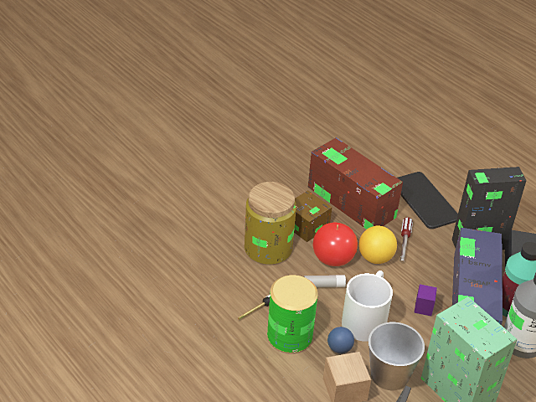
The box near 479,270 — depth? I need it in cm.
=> Approximately 160 cm
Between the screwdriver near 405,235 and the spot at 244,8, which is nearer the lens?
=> The screwdriver near 405,235
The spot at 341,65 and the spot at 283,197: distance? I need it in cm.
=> Approximately 62 cm
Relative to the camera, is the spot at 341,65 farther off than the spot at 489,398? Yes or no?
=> Yes
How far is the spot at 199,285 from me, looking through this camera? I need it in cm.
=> Approximately 164 cm
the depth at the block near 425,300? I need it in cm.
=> Approximately 158 cm
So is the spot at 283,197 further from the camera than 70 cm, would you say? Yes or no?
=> Yes
